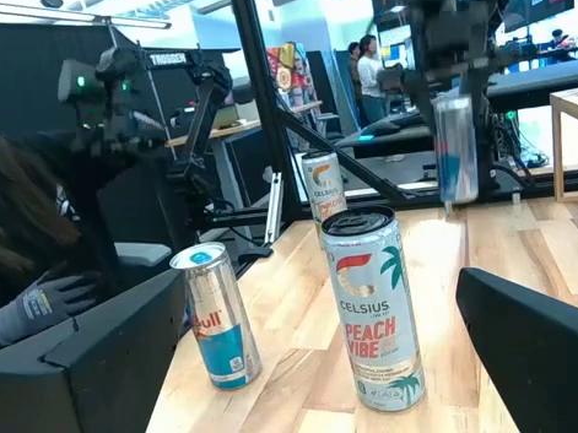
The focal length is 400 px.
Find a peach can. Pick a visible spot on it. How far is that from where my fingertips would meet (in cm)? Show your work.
Where the fingertips would meet: at (327, 281), depth ~ 10.9 cm
Peach can: at (372, 307), depth ~ 28.3 cm
Ahead = object depth - fingertip depth = 28.3 - 10.9 = 17.4 cm
Right of the fingertips ~ 4.9 cm
Down from the fingertips ~ 4.8 cm
Total distance = sqrt(ahead**2 + right**2 + down**2) = sqrt(17.4**2 + 4.9**2 + 4.8**2) = 18.7 cm
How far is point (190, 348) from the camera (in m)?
0.471
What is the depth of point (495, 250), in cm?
52.2
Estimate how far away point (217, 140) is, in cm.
262.9
